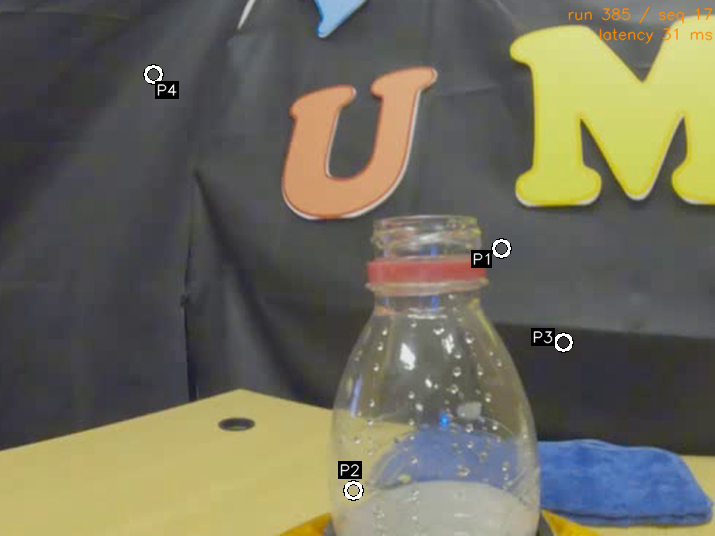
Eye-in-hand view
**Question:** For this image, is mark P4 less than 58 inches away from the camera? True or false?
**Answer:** True

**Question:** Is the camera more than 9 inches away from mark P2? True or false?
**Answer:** False

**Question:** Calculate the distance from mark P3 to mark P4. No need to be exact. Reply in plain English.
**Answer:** About 44 inches, straight-line.

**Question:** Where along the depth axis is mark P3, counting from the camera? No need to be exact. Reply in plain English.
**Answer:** 23 inches.

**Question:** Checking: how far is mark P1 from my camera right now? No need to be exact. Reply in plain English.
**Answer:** I'd estimate 25 inches.

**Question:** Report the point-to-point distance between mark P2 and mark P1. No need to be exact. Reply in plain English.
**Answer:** Estimated: 23 inches.

